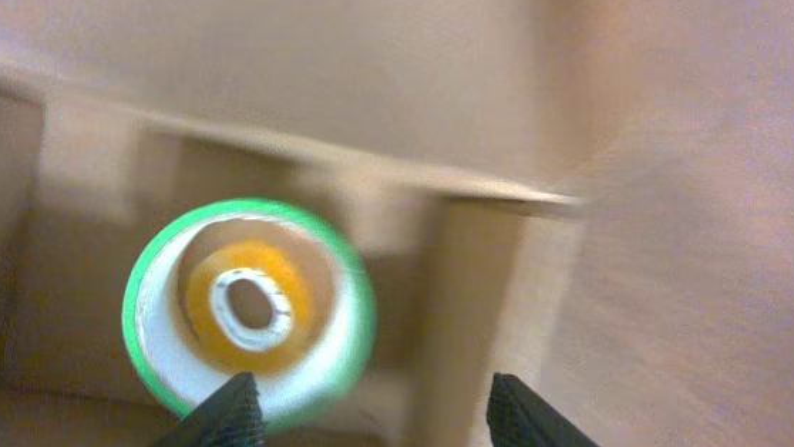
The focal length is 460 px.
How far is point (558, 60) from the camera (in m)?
0.244
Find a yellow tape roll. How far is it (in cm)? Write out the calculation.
Pixel: (246, 255)
Edges: (223, 248), (279, 370)
Size in pixels = sqrt((279 - 223)**2 + (370 - 248)**2) = 134 px
Physical size ~ 6.2 cm
Distance from the camera = focal length * physical size / size in pixels = 460 * 6.2 / 134 = 21.3 cm
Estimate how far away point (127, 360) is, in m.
0.219
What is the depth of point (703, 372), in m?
0.278
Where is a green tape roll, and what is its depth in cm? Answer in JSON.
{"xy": [180, 377], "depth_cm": 18.1}
